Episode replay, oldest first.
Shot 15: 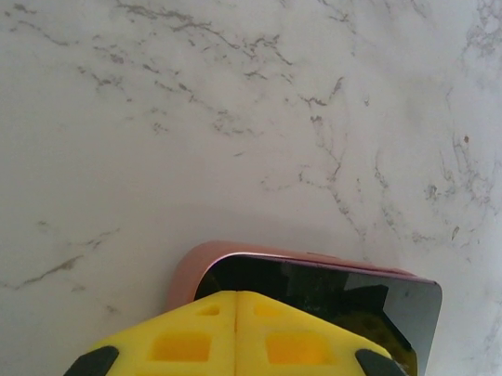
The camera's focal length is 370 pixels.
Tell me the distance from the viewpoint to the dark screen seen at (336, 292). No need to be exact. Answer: 5 inches from the camera.
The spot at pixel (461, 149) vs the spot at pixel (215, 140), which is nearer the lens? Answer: It looks like the spot at pixel (215, 140) is nearer.
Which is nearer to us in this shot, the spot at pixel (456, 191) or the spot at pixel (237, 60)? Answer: the spot at pixel (237, 60)
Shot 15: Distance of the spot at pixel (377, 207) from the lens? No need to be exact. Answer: 7 inches or so.
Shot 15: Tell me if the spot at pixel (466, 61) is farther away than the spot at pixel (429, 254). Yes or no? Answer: yes
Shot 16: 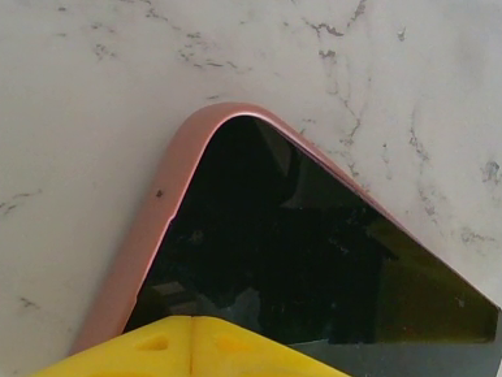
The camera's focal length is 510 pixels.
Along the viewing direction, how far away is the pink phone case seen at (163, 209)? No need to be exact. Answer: Roughly 4 inches from the viewpoint.
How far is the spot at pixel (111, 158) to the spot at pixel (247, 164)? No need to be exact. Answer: Looks like 1 inch.
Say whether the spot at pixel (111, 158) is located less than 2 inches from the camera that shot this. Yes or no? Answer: no
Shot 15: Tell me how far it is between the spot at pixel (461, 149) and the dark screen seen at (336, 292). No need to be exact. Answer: 7 inches
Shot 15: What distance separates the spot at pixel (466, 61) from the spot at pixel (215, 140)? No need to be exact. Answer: Approximately 9 inches.
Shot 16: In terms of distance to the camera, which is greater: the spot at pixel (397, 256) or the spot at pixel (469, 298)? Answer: The spot at pixel (469, 298) is further away.
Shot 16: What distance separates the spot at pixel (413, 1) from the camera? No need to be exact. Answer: I'd say 7 inches.
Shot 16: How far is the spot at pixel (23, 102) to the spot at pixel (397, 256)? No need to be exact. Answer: They're about 4 inches apart.
